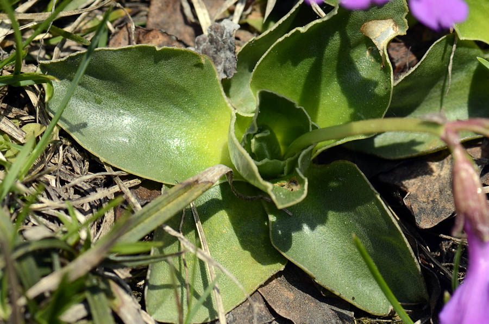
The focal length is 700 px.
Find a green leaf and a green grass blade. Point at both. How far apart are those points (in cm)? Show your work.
Green leaf: at (147, 110), depth ≈ 15.2 cm
Green grass blade: at (66, 98), depth ≈ 13.8 cm
Gap across the image ≈ 1.4 cm
Depth gap = 15.2 - 13.8 = 1.4 cm
Distance = √(gap across the image² + depth gap²) = √(1.4² + 1.4²) = 2.0 cm
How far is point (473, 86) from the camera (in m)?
0.162
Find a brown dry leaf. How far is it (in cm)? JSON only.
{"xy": [143, 37], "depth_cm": 17.4}
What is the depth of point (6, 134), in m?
0.149
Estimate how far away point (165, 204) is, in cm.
13.1
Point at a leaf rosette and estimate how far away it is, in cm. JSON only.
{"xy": [271, 148], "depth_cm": 15.1}
